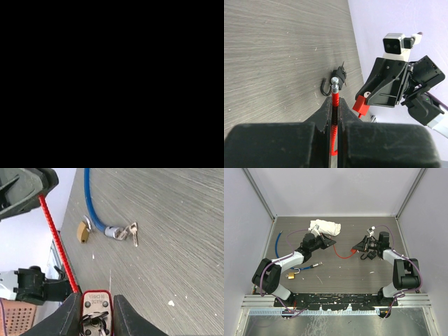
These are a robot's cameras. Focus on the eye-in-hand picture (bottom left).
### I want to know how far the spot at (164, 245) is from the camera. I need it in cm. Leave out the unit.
33.9

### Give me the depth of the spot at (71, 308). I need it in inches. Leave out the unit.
4.4

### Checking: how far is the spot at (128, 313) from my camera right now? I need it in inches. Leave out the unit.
4.2

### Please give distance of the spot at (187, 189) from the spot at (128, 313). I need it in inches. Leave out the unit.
9.8

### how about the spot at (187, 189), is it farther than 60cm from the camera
No

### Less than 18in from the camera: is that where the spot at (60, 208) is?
No

